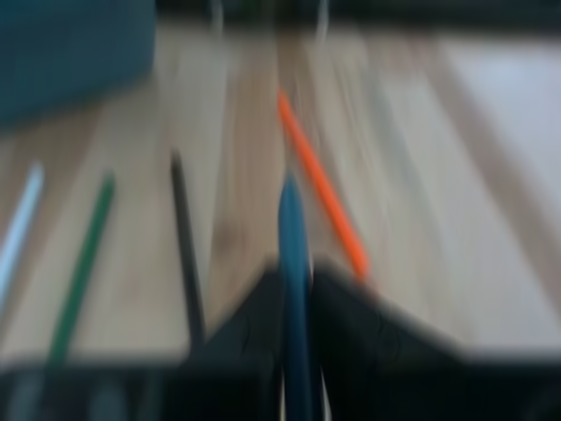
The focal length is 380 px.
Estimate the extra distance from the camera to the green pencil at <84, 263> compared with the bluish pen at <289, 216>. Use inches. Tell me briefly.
Just about 2.6 inches.

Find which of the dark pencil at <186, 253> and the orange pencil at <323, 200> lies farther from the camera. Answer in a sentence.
It would be the orange pencil.

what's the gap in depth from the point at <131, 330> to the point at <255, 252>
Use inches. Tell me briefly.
Just about 1.4 inches.

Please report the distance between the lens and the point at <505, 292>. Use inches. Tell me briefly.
Depth: 8.0 inches.

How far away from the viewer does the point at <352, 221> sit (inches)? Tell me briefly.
Maybe 8.9 inches.

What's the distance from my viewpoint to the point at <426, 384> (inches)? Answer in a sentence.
It's about 1.8 inches away.

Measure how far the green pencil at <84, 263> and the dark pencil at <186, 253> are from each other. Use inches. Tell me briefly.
Somewhere around 2.0 inches.

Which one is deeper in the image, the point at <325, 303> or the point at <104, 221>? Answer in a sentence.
That's the point at <104, 221>.

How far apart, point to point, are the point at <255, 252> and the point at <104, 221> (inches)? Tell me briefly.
About 3.4 inches, straight-line.

